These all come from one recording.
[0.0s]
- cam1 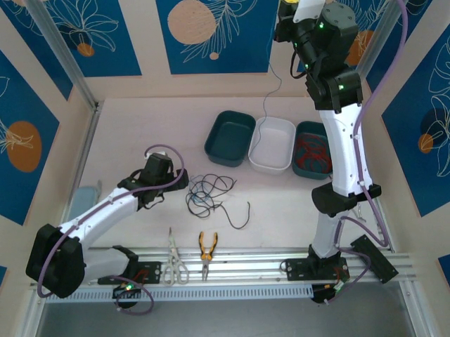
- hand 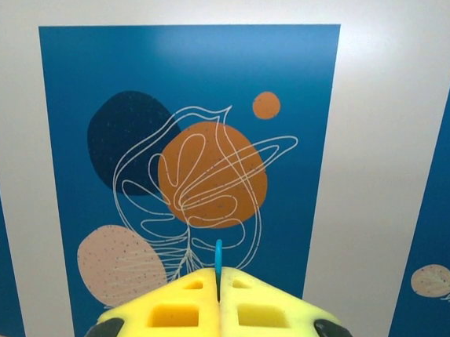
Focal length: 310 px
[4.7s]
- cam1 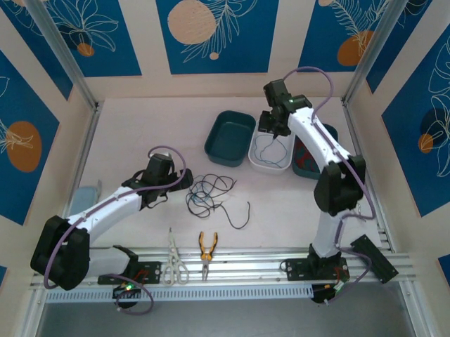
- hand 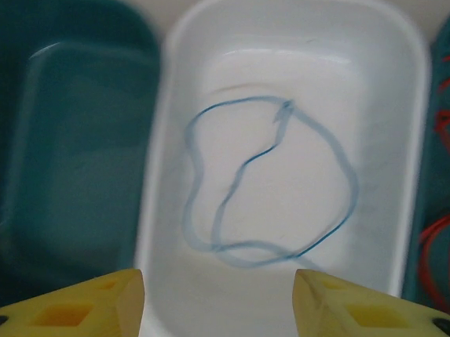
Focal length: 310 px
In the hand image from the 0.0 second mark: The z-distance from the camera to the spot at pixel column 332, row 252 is forty-three centimetres.
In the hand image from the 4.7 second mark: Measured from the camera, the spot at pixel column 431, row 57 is nineteen centimetres away.
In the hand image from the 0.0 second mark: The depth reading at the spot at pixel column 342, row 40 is thirty-six centimetres.
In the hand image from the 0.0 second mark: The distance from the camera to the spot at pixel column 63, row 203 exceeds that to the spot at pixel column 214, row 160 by eight centimetres.
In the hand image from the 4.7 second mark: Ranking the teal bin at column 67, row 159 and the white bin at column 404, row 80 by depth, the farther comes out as the teal bin.
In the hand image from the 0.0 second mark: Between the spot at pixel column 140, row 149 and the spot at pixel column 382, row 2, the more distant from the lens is the spot at pixel column 140, row 149.
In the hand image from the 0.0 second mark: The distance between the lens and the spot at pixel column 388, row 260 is forty-one centimetres.
